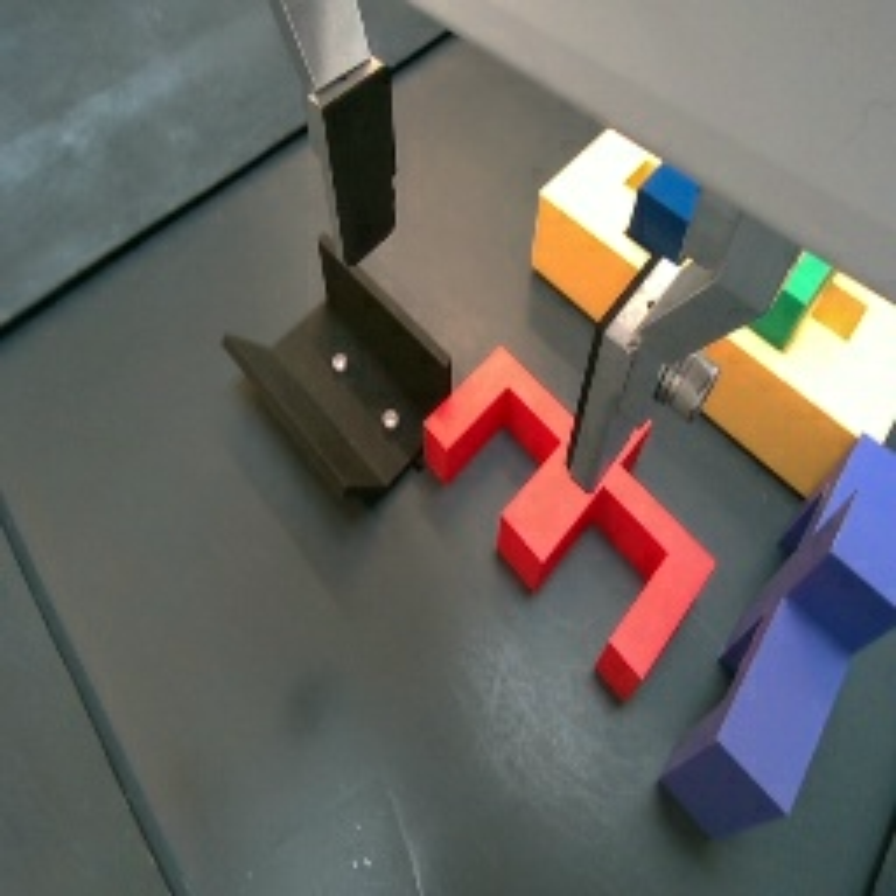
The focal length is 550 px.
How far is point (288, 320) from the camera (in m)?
0.398
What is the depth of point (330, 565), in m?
0.317
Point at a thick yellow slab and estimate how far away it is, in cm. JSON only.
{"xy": [593, 243], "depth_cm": 36.2}
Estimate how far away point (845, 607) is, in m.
0.217
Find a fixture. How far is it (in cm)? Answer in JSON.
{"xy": [344, 397], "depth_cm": 36.1}
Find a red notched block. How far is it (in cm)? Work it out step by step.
Pixel: (561, 495)
Edge pixels: (509, 566), (636, 461)
Size in pixels = √((636 − 509)² + (566 − 461)²) = 165 px
Actual size ≈ 9.7 cm
Depth = focal length × actual size / size in pixels = 550 × 9.7 / 165 = 32.3 cm
